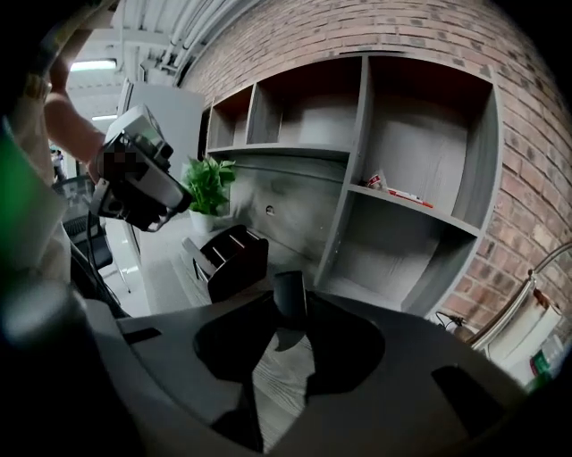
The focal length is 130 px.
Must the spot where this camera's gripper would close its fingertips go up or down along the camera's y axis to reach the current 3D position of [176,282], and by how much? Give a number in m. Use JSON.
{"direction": "down", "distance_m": 0.086}

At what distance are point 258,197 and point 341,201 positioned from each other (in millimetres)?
412

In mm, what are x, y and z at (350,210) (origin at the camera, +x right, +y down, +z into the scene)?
(158, -44, 327)

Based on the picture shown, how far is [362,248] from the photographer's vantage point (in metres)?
0.354

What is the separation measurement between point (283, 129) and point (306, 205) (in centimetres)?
28.3

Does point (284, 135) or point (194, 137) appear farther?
point (194, 137)

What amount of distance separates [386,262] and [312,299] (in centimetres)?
34.3

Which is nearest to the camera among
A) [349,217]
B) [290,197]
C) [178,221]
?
[349,217]

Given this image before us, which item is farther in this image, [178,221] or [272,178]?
[178,221]

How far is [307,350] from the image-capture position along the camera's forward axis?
0.195 meters

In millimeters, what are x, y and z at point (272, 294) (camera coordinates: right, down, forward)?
(-13, 52, 98)

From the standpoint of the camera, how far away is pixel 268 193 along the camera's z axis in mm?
528

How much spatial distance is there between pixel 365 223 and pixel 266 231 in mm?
391

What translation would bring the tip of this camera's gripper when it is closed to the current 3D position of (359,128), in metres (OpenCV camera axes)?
(0.126, -0.219, 0.077)

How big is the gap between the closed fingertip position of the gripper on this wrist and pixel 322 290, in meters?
0.281

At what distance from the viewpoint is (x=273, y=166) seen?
18.13 inches

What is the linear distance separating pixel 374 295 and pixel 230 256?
1.349 feet

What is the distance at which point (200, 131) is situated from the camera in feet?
2.656

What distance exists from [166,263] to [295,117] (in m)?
0.613

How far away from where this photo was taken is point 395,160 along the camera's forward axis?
0.843 feet

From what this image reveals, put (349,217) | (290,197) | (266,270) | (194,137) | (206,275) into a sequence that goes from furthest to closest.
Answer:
(194,137), (290,197), (266,270), (349,217), (206,275)

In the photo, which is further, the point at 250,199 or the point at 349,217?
the point at 250,199

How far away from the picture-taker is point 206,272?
256 millimetres

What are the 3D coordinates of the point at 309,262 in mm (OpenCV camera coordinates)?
(72, 123, 455)

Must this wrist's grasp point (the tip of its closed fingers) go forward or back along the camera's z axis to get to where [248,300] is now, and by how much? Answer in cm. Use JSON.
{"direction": "back", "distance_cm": 2.5}

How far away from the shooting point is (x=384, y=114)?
23.5cm

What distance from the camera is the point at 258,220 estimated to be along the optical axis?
1.967 feet
